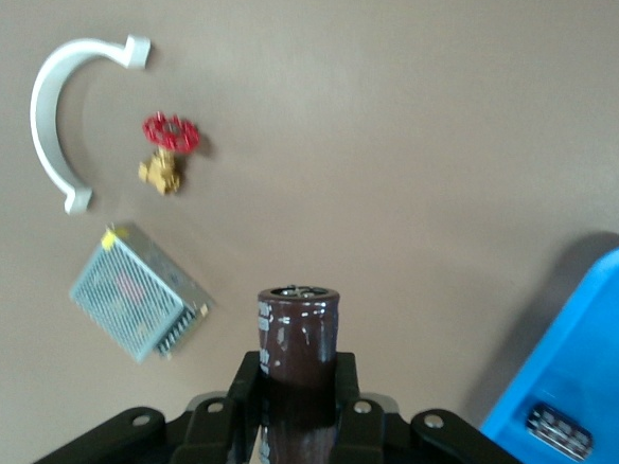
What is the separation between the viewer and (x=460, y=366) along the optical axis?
389 millimetres

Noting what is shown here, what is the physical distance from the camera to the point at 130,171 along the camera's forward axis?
0.450 meters

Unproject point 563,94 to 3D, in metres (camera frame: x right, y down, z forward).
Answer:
(0.206, -0.111, 0.323)

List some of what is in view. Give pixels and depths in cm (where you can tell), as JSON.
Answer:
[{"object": "dark brown cylindrical capacitor", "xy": [296, 358], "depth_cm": 13.7}, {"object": "grey mesh box", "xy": [139, 303]}]

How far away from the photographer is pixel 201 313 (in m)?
0.446

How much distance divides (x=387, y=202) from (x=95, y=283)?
1.050 ft

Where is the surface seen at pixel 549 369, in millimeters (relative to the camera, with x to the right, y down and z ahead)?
(220, 126, 365)

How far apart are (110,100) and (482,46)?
1.213ft

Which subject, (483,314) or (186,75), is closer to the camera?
(483,314)

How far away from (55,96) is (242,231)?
0.256 metres

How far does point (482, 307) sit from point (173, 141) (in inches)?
12.79

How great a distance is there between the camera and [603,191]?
32.8cm

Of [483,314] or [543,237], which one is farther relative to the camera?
[483,314]

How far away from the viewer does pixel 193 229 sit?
44.3cm

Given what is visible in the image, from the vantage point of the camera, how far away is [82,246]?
0.488 metres

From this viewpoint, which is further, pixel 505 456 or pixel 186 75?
pixel 186 75

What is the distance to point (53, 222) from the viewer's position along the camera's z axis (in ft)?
1.618

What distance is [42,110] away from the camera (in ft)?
1.477
